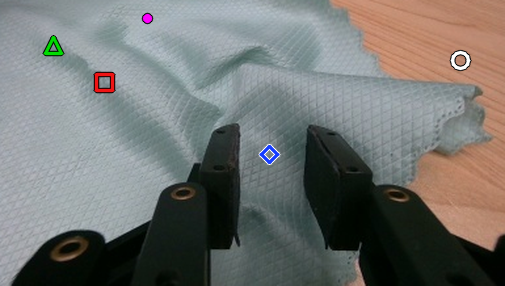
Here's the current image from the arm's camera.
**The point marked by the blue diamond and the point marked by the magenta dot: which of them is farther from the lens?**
the point marked by the magenta dot

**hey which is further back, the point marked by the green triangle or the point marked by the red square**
the point marked by the green triangle

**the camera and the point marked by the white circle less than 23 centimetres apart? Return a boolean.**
true

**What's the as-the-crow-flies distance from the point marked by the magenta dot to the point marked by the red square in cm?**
5.9 centimetres

